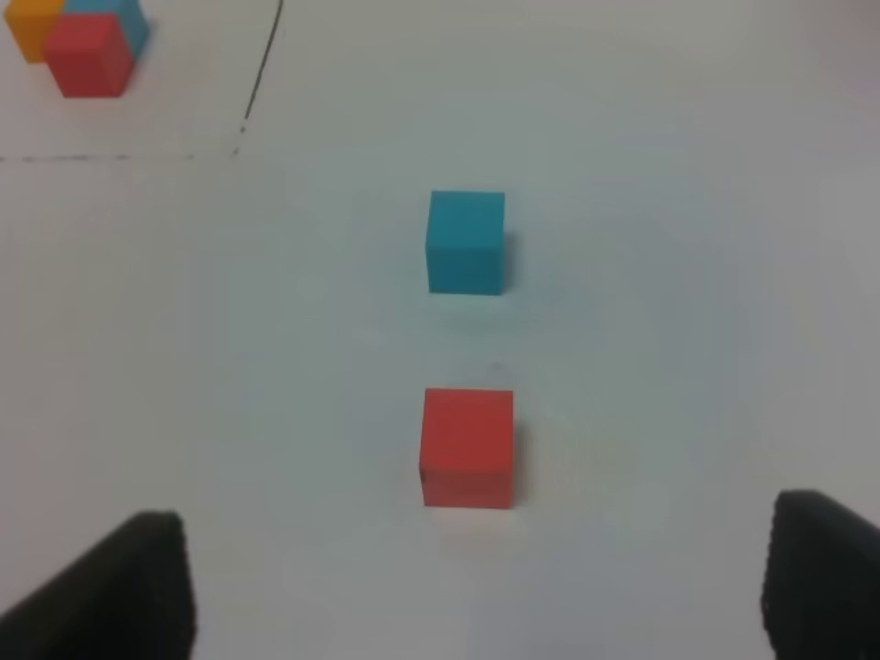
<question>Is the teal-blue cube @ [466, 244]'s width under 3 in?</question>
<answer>yep</answer>
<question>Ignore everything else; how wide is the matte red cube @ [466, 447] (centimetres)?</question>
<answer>around 4.0 cm</answer>
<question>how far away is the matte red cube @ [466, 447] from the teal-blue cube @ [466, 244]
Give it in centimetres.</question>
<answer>around 12.0 cm</answer>
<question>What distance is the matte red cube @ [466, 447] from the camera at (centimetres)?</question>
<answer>around 35.7 cm</answer>
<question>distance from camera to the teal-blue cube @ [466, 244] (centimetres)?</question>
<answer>around 42.9 cm</answer>
